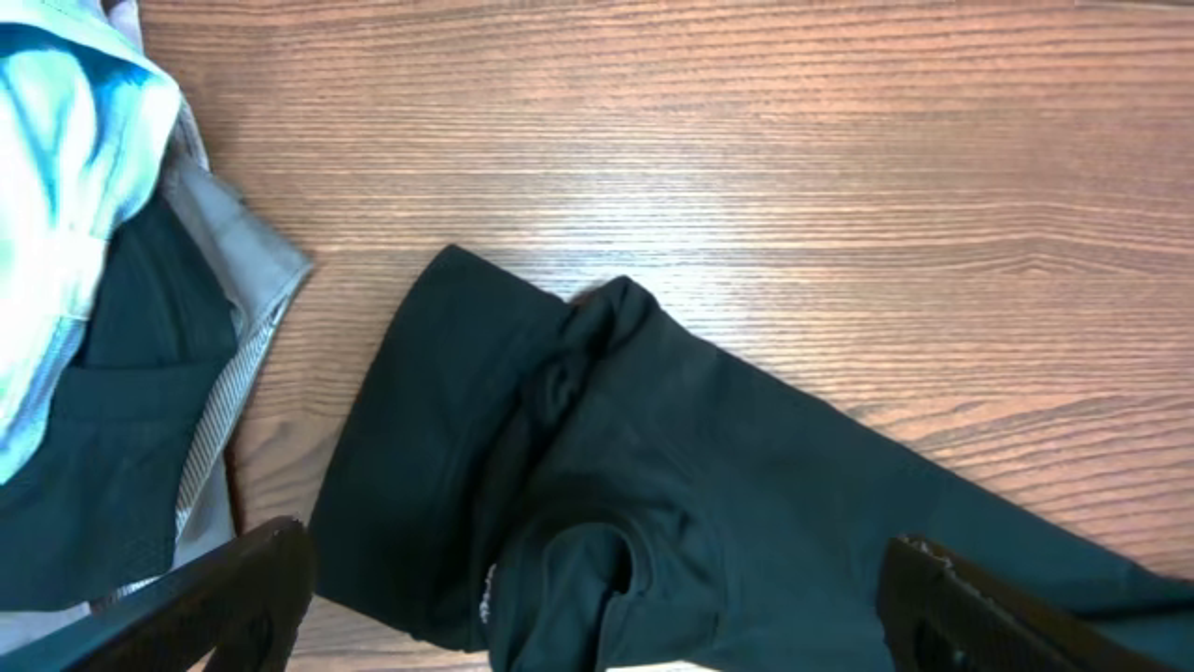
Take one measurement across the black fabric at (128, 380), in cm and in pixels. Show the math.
Real span ≈ 15.4 cm
Edges: (61, 608), (177, 219)
Span in pixels = √((177 - 61)² + (608 - 219)²) = 406 px
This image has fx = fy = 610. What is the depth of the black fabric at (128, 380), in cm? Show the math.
Depth = focal length · real span / span in pixels = 610 · 15.4 / 406 = 23.1 cm
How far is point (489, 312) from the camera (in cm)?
33.1
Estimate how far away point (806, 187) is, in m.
0.363
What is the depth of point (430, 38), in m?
0.332
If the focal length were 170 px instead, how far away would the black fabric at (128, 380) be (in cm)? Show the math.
Depth = focal length · real span / span in pixels = 170 · 15.4 / 406 = 6.4 cm
